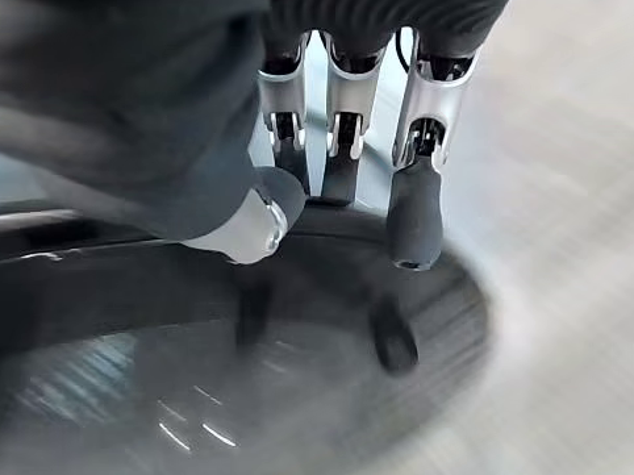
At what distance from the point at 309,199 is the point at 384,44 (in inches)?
2.02

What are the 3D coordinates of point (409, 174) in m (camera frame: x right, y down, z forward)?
(0.031, -0.021, 0.140)

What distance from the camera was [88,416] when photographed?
0.731 ft

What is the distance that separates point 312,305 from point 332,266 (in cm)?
3.9

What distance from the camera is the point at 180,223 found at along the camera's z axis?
0.086m

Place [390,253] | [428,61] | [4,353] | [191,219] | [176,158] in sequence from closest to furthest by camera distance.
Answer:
[176,158]
[191,219]
[428,61]
[390,253]
[4,353]

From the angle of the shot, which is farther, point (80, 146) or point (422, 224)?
point (422, 224)

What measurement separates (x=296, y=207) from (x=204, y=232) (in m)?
0.029

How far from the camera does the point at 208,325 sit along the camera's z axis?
0.701ft

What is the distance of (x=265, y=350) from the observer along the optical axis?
249 mm

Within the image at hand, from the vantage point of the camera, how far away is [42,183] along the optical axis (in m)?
0.073

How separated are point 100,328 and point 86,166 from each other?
0.443 ft

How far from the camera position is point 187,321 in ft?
0.674

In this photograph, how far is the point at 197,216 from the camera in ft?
0.283

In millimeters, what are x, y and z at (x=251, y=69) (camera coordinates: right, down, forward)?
(-10, -25, 63)

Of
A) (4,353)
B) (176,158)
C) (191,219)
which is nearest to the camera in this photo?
(176,158)

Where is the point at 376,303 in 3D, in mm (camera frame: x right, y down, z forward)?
(37, 41, 256)

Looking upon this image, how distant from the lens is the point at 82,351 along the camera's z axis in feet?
0.630

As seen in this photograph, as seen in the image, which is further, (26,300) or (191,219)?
(26,300)

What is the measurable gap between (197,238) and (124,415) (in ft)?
0.614

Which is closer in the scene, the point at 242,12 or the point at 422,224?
the point at 242,12

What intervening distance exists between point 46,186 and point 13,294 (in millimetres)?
102

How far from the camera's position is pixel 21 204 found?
0.336 ft
